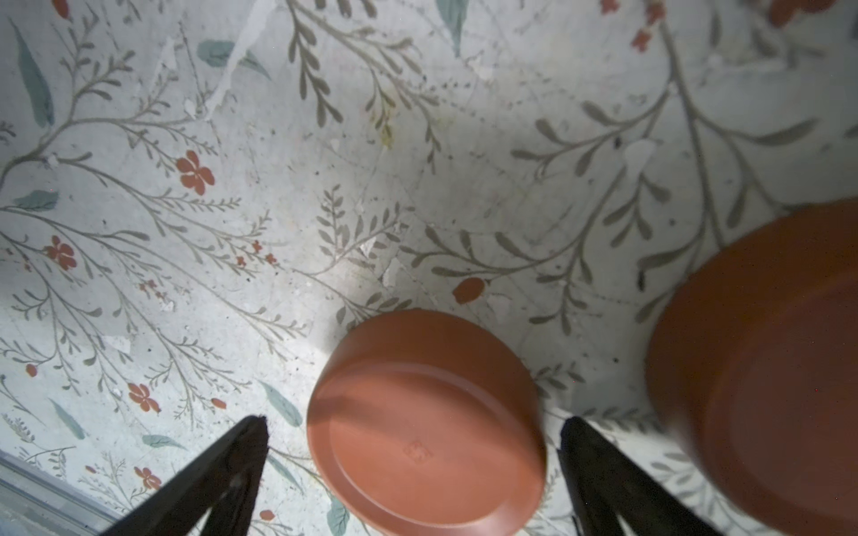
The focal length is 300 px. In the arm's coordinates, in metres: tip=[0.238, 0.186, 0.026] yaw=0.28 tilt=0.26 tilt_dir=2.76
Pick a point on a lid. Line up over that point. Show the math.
Lid: at (432, 448)
Going straight down, the gripper lands at: (417, 434)
Gap right in the picture ≈ 0.005 m
Gap up in the picture ≈ 0.000 m
Picture right, in the arm's axes = (cos(yaw), sin(yaw)) = (cos(0.28), sin(0.28)) = (0.961, 0.276)
Picture up, in the arm's axes = (-sin(yaw), cos(yaw)) = (-0.276, 0.961)
Move = gap right × picture right + gap up × picture up = 0.005 × (0.961, 0.276) + 0.000 × (-0.276, 0.961) = (0.005, 0.001) m
Target = tip + move = (0.238, 0.186) + (0.005, 0.001) = (0.243, 0.187) m
Length of the move = √(0.005² + 0.001²) = 0.005 m
Already lined up (within 0.02 m)? 0.005 < 0.02, so yes
